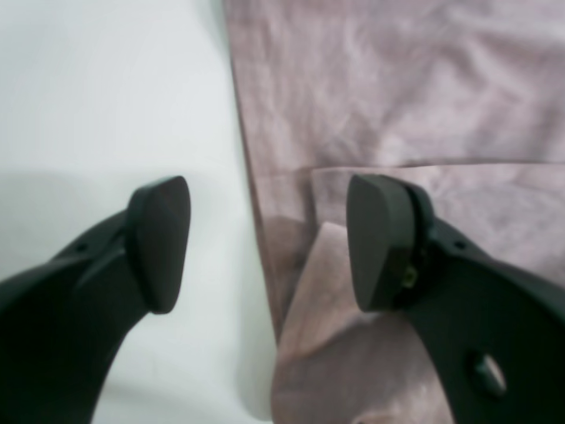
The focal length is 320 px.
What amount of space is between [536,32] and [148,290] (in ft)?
0.710

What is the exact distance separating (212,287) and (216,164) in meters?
0.069

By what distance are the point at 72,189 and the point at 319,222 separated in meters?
0.140

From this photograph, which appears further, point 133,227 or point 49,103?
point 49,103

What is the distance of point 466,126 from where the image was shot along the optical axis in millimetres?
166

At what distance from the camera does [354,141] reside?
168mm

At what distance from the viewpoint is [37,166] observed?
180 mm

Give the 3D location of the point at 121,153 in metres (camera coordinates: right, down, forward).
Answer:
(-0.090, -0.033, 0.177)

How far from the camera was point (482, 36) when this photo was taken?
166 millimetres

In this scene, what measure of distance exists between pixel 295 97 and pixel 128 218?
11.9 cm

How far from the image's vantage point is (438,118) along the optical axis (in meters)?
0.167

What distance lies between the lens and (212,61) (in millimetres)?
174

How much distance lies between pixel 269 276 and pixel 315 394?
0.063 m

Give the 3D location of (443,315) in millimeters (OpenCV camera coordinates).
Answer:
(39, 25, 77)

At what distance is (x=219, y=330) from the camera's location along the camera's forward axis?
0.587 ft

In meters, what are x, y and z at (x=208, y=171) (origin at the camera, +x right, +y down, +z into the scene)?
(-0.041, -0.023, 0.177)

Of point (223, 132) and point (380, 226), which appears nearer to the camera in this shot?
point (380, 226)

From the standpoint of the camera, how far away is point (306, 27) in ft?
0.559

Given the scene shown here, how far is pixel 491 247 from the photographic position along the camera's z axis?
163mm

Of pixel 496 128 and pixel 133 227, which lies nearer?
pixel 133 227
